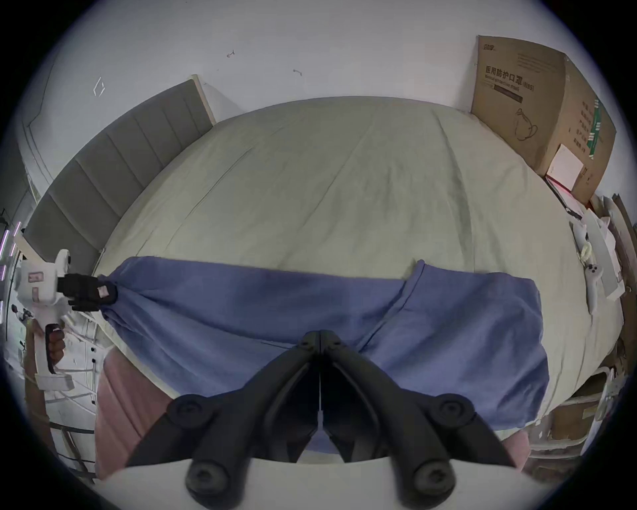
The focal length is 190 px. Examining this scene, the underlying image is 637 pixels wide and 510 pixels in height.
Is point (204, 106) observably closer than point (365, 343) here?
No

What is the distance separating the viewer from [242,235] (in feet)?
0.84

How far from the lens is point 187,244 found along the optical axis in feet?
0.89

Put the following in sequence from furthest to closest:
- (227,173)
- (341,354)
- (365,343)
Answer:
(227,173)
(365,343)
(341,354)

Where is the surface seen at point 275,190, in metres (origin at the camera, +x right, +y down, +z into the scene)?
(-0.073, -0.110, 0.303)

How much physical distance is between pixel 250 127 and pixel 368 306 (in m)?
0.75

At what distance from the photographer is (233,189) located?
1.088 feet

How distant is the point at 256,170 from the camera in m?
0.36

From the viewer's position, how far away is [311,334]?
0.327ft

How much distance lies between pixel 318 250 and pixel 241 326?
4.81 inches

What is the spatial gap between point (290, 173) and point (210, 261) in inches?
8.23

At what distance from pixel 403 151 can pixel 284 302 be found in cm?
36.4

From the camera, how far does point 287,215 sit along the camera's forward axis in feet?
0.87

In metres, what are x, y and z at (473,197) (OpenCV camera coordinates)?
(0.259, -0.096, 0.236)

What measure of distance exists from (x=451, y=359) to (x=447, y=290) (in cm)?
7.1

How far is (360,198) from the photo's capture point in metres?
0.26

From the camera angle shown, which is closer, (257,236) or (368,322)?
(368,322)

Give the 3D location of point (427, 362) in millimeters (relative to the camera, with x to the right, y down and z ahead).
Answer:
(88, 86, 120)

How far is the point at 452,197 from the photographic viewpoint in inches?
9.48

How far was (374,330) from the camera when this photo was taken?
15.0 cm

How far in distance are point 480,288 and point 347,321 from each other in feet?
0.49

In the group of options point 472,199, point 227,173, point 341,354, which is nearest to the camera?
point 341,354

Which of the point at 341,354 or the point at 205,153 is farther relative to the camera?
the point at 205,153
